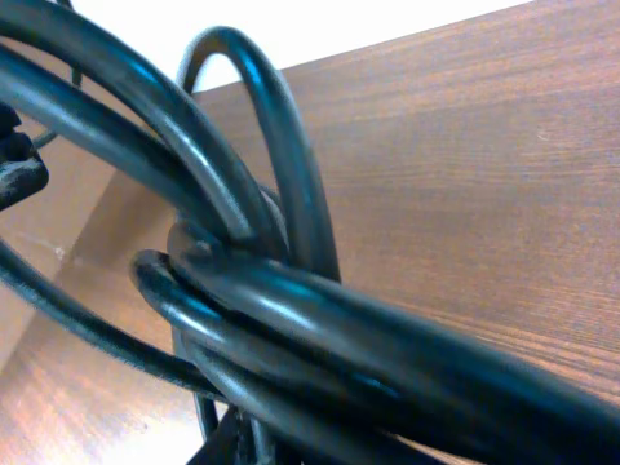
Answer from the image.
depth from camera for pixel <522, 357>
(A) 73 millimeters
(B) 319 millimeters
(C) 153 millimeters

B

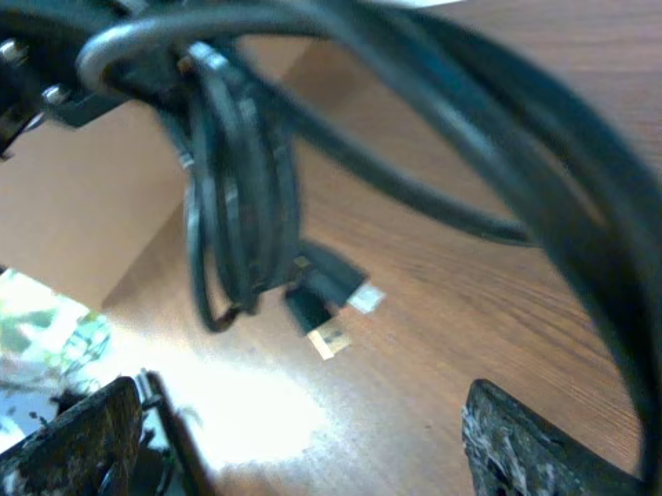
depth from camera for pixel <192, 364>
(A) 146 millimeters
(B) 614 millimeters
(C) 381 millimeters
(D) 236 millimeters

B

